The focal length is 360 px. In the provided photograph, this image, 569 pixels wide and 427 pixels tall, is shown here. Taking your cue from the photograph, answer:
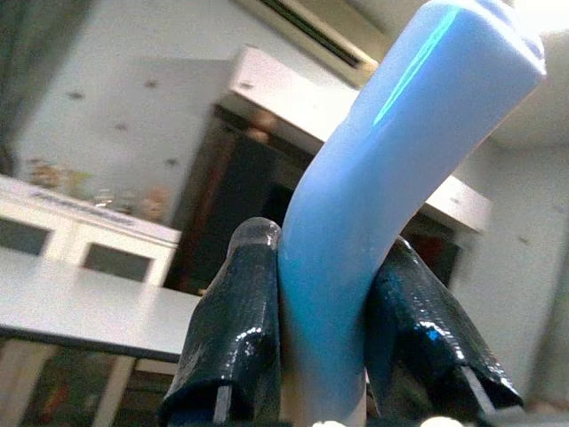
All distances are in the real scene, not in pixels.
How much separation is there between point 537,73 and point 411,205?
0.033 meters

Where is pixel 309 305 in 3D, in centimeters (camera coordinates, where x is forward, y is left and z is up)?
(7.0, -0.5, -1.8)

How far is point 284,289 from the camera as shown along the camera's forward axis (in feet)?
0.237

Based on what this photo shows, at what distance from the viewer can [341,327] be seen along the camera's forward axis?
0.070m

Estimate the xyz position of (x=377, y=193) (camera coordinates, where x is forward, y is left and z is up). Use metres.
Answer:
(0.064, -0.017, 0.003)

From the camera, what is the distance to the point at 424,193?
0.219 ft

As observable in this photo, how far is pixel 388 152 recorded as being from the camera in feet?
0.205

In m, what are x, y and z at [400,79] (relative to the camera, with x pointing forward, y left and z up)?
(0.062, -0.020, 0.022)

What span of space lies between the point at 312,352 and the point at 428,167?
42mm

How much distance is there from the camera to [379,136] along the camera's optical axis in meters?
0.062

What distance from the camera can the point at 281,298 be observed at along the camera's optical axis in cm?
7.3

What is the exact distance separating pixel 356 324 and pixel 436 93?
0.045 metres

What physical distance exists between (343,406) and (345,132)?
0.057 meters

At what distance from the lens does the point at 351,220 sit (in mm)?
65

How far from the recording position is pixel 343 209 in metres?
0.064

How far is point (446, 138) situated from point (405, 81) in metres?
0.012

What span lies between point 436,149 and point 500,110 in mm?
14

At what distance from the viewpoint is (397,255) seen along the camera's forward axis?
0.237 ft
